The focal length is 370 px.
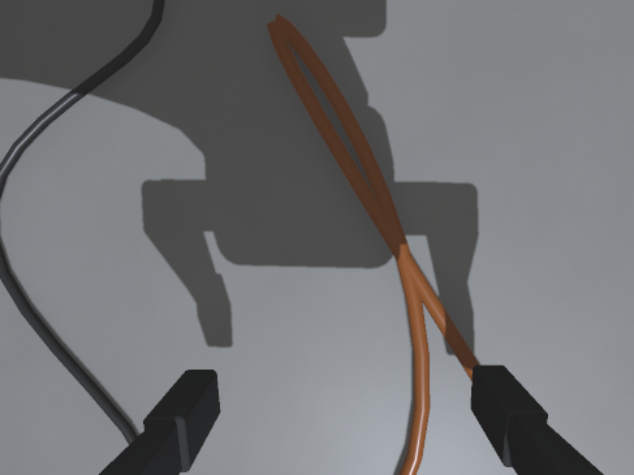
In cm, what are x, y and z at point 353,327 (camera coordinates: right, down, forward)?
(1.5, 3.6, 14.4)

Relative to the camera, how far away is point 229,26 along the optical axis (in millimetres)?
158

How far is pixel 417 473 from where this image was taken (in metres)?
0.137

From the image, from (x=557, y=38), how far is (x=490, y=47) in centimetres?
2.5

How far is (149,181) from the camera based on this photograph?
15.8 centimetres

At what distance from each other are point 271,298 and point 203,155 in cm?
6.4

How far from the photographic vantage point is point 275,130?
0.501 ft

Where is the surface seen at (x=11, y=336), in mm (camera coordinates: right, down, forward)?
(-129, 43, 162)

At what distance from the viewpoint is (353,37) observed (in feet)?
0.494

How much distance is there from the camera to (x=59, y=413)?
0.158 metres

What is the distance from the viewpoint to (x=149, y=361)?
15.4cm

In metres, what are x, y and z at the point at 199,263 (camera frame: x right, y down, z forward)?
(-0.047, 0.011, 0.153)

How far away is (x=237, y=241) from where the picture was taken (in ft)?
0.498

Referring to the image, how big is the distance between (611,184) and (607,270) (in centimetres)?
3.3

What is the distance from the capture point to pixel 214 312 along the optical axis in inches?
5.96
